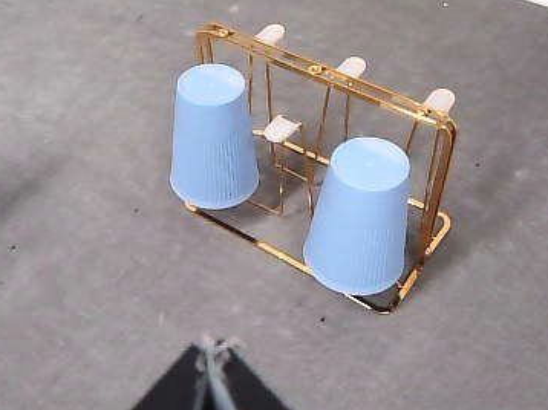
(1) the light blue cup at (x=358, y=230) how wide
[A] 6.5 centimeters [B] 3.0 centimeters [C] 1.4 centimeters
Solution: [A] 6.5 centimeters
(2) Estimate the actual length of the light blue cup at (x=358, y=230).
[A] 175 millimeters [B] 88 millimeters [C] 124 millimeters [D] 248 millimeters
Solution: [C] 124 millimeters
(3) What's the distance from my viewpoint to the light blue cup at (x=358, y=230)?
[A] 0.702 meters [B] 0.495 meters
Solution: [B] 0.495 meters
